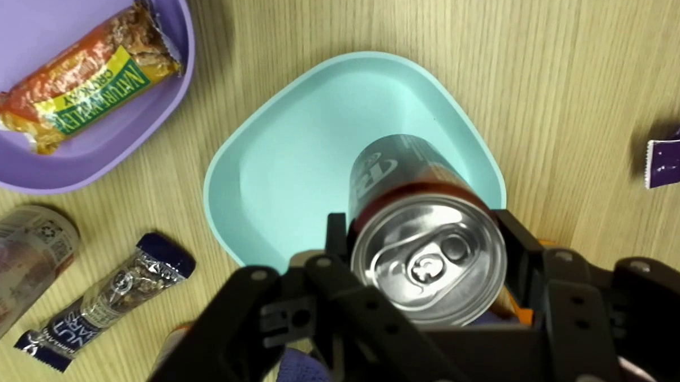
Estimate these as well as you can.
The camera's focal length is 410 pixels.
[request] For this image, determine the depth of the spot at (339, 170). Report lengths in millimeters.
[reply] ~301 mm
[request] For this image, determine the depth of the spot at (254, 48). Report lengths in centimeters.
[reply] ~26.6 cm
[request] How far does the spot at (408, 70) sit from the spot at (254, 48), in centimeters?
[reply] ~10.0 cm
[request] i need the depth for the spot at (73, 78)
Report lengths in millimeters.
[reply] ~239 mm
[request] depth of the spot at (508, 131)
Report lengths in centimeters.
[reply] ~29.7 cm
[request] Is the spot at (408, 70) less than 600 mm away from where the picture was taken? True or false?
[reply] true
